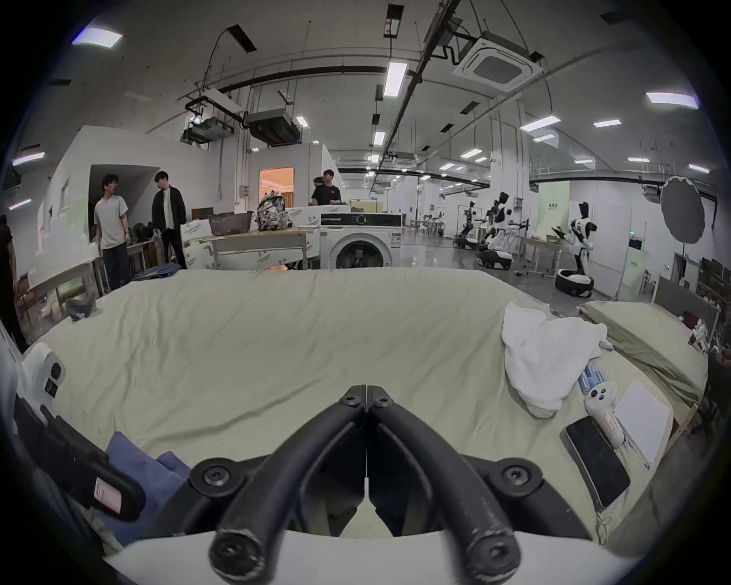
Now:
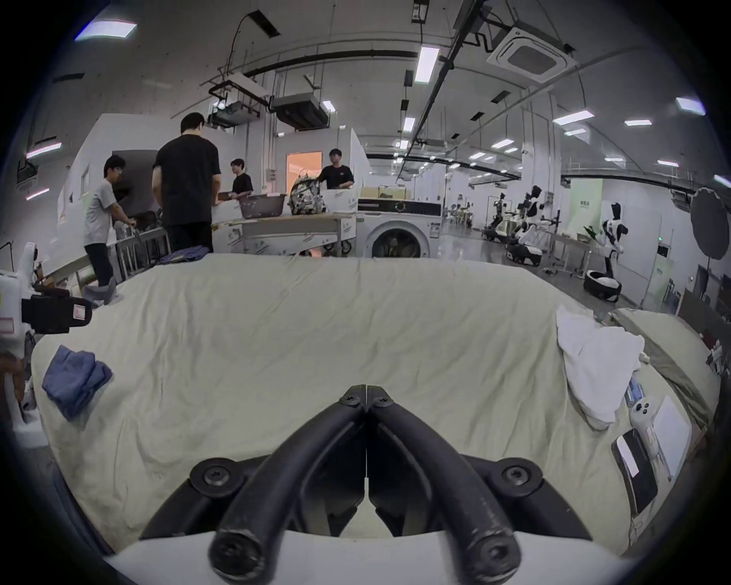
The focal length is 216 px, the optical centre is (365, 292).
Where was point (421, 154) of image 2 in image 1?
[392, 167]
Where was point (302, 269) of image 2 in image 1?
[264, 281]
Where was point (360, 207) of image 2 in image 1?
[323, 221]
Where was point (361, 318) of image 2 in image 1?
[307, 322]
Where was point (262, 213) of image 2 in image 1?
[231, 229]
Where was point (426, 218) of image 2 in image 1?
[388, 229]
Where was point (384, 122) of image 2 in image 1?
[355, 136]
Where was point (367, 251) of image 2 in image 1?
[331, 264]
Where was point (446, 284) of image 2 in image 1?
[396, 289]
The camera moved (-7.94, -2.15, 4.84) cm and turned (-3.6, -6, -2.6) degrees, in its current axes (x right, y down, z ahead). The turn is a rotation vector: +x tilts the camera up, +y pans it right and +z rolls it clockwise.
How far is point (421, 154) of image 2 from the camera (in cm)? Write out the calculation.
In image 1: (392, 167)
Lens distortion: too large to triangulate
Depth by eye ≈ 649.3 cm
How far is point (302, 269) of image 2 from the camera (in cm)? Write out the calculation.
In image 1: (264, 281)
Lens distortion: too large to triangulate
Depth by eye ≈ 79.1 cm
